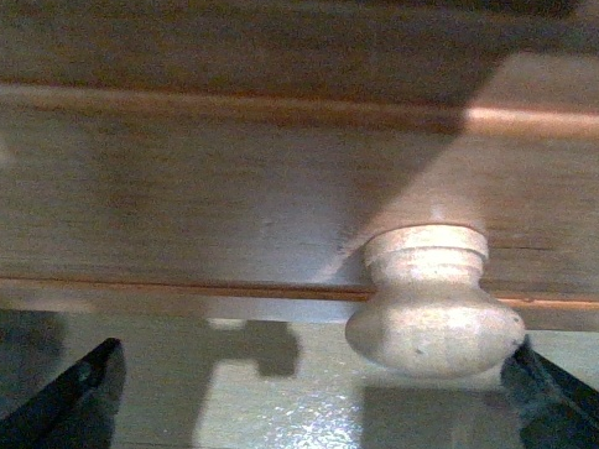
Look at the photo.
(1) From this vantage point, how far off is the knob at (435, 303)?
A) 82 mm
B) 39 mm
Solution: A)
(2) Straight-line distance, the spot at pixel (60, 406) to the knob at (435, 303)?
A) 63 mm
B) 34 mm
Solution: A)
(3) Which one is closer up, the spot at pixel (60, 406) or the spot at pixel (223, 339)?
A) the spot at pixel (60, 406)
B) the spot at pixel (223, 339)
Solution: A)
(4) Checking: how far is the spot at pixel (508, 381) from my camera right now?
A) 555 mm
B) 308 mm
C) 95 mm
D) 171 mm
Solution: C)
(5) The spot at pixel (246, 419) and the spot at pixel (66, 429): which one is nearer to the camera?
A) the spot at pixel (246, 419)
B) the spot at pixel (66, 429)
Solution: B)
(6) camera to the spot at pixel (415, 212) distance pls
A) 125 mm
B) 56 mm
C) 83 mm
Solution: C)
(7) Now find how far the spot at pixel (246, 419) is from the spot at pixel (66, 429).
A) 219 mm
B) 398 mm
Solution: B)
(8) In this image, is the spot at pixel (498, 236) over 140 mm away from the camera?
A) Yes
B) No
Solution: B)
